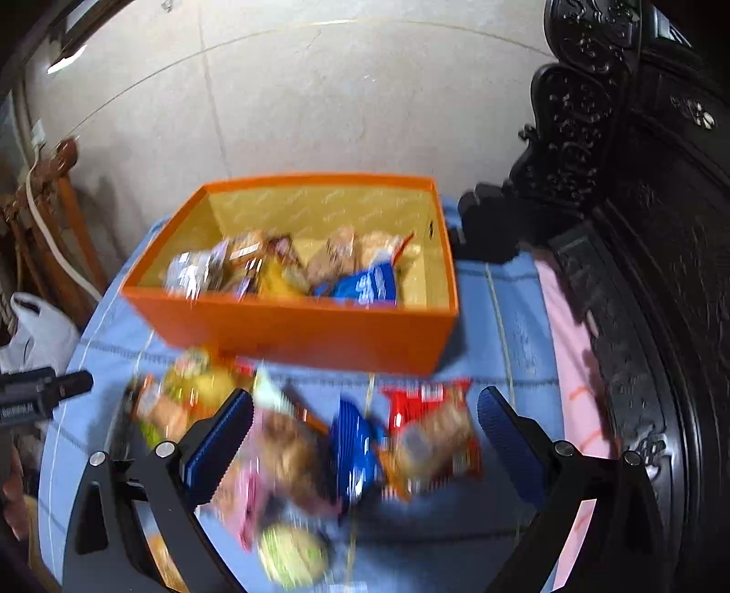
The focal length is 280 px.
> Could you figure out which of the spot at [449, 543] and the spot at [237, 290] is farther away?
The spot at [237, 290].
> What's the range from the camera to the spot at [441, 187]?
40.1 cm.
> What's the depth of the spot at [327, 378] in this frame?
28.7 cm.
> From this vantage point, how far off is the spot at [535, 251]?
38.8 cm.
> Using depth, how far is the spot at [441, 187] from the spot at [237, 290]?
33.4 cm.
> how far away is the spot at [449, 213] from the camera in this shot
41.6 cm.
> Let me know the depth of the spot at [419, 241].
39.6 cm.
